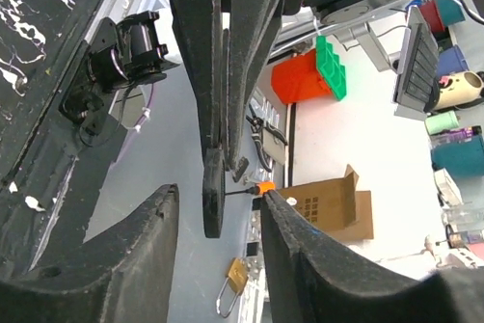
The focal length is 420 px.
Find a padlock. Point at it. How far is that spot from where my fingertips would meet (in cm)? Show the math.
Where the fingertips would meet: at (217, 191), depth ≈ 14.9 cm
Padlock: at (235, 282), depth ≈ 79.8 cm
Forward = object depth − fingertip depth = 79.8 − 14.9 = 64.9 cm
Right of the fingertips ≈ 2.5 cm
Down from the fingertips ≈ 25.1 cm
Total distance = √(forward² + right² + down²) = √(64.9² + 2.5² + 25.1²) = 69.6 cm
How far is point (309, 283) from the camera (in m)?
0.07
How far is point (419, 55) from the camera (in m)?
0.77
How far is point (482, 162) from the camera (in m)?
2.40
